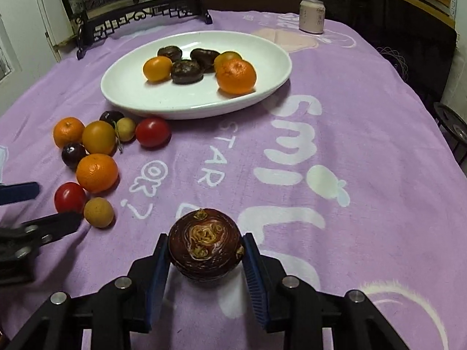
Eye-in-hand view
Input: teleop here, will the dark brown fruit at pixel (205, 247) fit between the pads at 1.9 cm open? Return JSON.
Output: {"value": false}
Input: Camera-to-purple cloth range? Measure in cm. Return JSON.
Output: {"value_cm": 16.4}
